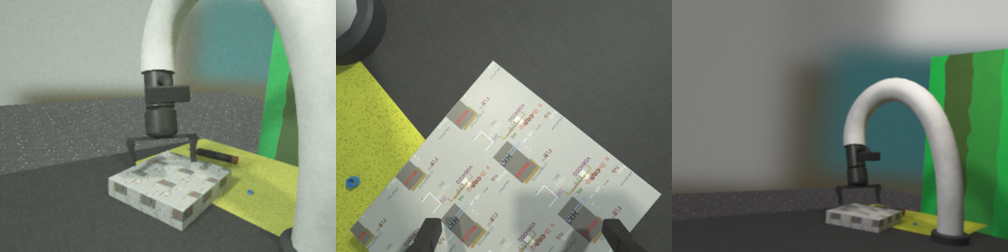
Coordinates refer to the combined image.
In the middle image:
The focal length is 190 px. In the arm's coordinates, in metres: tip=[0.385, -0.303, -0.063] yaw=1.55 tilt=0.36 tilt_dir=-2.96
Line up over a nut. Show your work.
Nut: at (350, 183)
Going straight down, the gripper lands at: (521, 213)
Gap right in the picture ~ -0.160 m
Gap up in the picture ~ 0.011 m
Picture right, in the arm's axes = (cos(yaw), sin(yaw)) = (cos(1.55), sin(1.55)) = (0.021, 1.000)
Picture up, in the arm's axes = (-sin(yaw), cos(yaw)) = (-1.000, 0.021)
Move = gap right * picture right + gap up * picture up = -0.160 * (0.021, 1.000) + 0.011 * (-1.000, 0.021) = (-0.014, -0.160) m
Goal = tip + move = (0.385, -0.303) + (-0.014, -0.160) = (0.371, -0.463) m
Length of the move = sqrt((-0.014)**2 + (-0.160)**2) = 0.161 m
Already lined up (within 0.02 m)? 0.161 >= 0.02, so no
